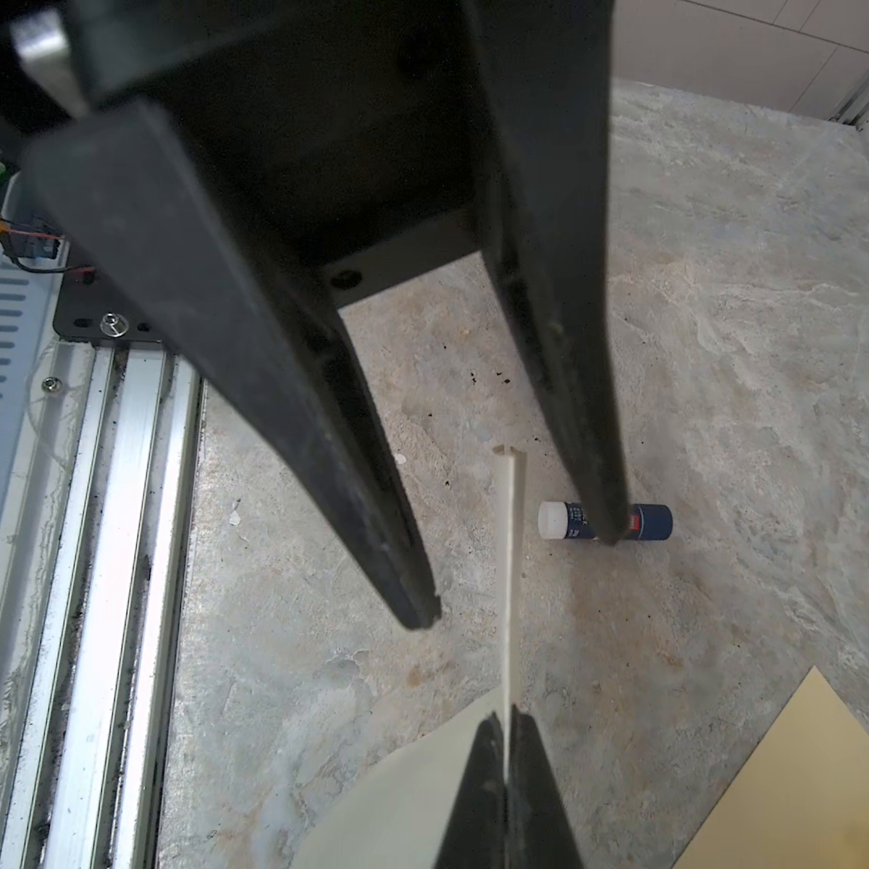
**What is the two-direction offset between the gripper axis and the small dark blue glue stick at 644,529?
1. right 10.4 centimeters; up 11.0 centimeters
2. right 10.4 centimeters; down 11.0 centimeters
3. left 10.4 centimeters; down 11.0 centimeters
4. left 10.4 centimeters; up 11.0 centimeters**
2. right 10.4 centimeters; down 11.0 centimeters

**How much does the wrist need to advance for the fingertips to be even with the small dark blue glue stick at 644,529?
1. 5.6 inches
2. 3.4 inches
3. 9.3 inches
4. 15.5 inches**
3. 9.3 inches

